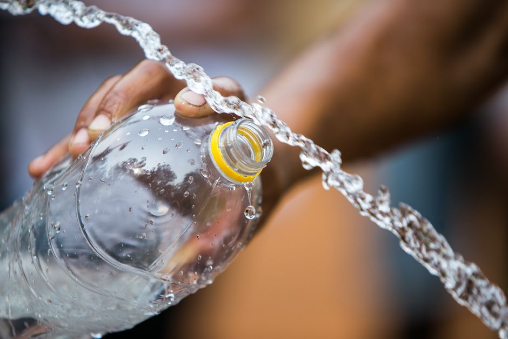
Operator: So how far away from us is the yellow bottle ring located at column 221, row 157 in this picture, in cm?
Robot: 37.0 cm
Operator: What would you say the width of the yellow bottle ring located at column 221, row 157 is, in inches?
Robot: 1.1 in
